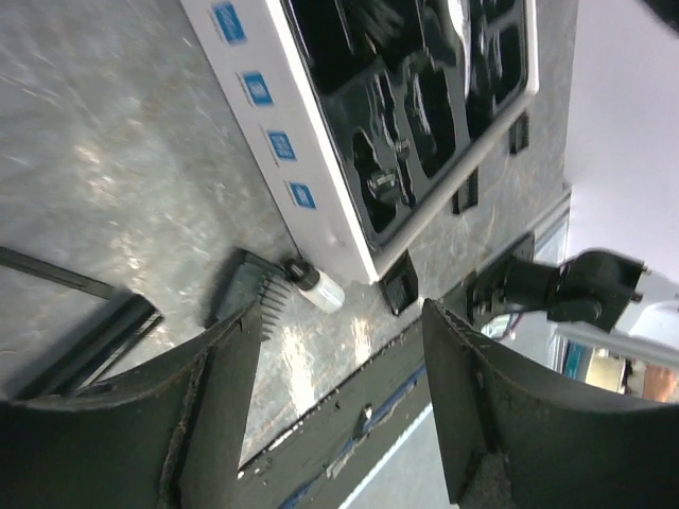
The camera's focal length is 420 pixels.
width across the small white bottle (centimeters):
2
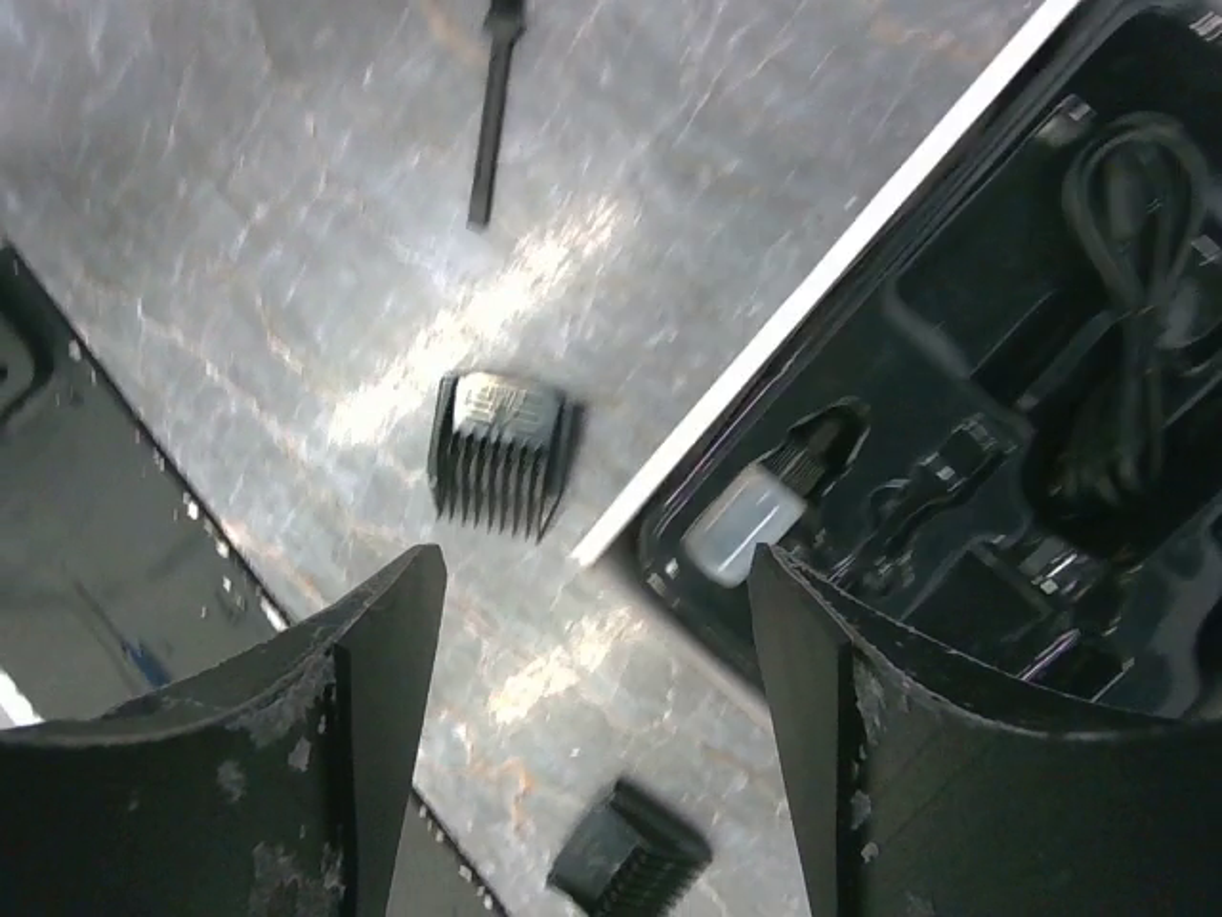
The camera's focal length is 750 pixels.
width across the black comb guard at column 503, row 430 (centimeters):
5
